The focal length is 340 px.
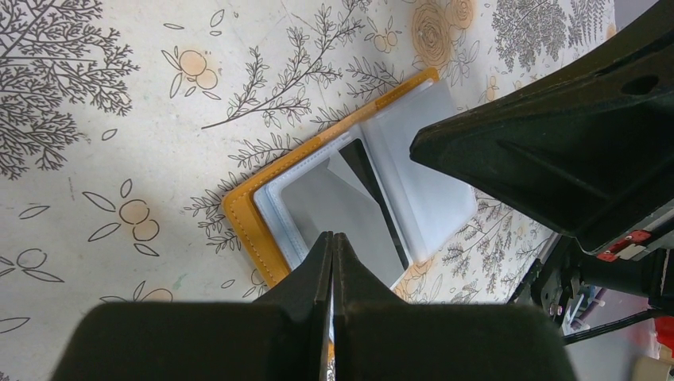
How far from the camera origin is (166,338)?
31 millimetres

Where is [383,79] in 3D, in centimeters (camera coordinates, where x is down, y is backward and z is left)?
(-6.5, -19.4, -2.5)

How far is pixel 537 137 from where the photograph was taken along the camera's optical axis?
134 millimetres

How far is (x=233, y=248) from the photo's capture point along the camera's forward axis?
0.482ft

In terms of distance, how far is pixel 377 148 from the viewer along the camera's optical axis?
17.8 centimetres

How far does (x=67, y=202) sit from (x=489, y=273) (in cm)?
27.7

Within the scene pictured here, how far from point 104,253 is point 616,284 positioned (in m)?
0.42

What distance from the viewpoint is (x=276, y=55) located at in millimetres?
153

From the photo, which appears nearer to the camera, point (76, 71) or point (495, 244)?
point (76, 71)

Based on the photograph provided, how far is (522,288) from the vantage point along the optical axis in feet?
1.03

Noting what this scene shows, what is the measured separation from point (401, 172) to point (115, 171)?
0.13 meters

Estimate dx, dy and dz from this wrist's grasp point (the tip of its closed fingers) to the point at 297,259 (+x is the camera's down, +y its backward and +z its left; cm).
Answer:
(1.1, -0.5, 1.6)

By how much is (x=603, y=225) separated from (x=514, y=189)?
36 millimetres

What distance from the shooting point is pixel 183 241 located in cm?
13.4

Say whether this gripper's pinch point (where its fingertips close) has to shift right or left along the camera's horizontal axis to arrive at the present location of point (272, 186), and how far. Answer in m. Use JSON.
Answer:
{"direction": "left", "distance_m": 0.026}

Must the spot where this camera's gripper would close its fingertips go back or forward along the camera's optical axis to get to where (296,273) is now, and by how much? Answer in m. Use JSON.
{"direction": "back", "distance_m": 0.054}

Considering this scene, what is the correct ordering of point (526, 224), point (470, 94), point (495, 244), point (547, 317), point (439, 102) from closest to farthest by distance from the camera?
point (547, 317) → point (439, 102) → point (470, 94) → point (495, 244) → point (526, 224)

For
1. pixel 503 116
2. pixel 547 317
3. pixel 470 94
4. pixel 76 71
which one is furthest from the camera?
pixel 470 94

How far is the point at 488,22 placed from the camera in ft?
0.84

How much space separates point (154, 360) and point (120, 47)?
0.12 m

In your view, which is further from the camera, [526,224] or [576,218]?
[526,224]

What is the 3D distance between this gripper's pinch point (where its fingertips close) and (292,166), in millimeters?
36

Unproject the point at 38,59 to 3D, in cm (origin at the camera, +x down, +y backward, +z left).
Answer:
(-4.2, -10.5, 9.3)

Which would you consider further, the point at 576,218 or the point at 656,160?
the point at 576,218

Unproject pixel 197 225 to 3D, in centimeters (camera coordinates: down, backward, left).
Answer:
(1.2, -13.7, 5.7)

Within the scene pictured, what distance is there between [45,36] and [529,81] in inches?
13.02

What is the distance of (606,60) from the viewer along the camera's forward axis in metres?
0.13
